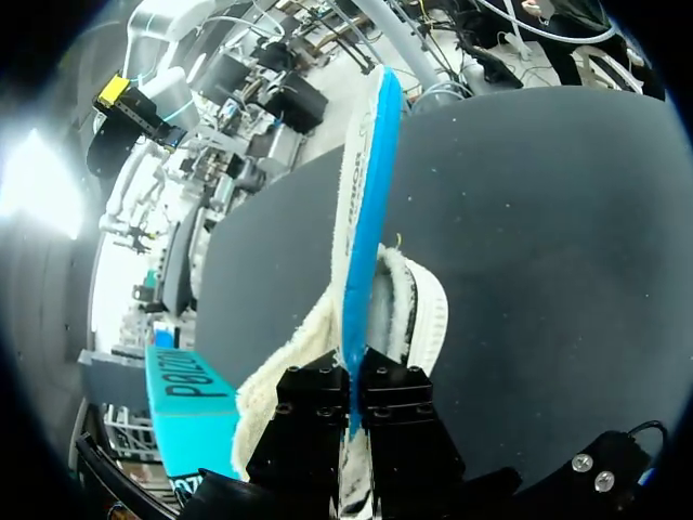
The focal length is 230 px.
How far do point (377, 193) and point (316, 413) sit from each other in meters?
0.080

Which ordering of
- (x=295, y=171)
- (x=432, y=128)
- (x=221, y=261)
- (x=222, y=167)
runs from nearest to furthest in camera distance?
(x=432, y=128) < (x=295, y=171) < (x=221, y=261) < (x=222, y=167)

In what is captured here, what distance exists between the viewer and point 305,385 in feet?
0.244

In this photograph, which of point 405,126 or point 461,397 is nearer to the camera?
point 461,397

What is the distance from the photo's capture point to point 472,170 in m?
0.159

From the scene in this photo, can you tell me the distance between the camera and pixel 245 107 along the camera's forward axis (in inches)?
60.76

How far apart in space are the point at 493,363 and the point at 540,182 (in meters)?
0.136

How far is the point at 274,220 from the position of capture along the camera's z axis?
0.338 m

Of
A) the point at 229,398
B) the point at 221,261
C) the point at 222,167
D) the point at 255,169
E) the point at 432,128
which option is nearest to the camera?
the point at 432,128

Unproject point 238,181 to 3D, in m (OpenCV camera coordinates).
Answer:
(-1.135, -0.843, 1.968)

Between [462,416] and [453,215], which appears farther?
[453,215]

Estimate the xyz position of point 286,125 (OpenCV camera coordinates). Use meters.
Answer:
(-0.612, -1.301, 1.761)

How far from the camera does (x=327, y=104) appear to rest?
1903 millimetres

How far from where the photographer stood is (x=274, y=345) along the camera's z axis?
26.5 centimetres

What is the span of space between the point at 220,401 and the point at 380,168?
354 millimetres

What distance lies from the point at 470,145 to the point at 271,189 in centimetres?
33.9

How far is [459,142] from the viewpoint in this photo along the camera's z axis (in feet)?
0.562

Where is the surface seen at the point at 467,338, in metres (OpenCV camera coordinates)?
(0.078, 0.049, 0.137)

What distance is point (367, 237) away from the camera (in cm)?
8.2

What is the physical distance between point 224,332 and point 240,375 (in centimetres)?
10.6

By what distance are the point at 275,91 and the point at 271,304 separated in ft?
6.645

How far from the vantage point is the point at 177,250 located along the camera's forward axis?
124.6 centimetres

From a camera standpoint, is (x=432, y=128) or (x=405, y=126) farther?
(x=405, y=126)
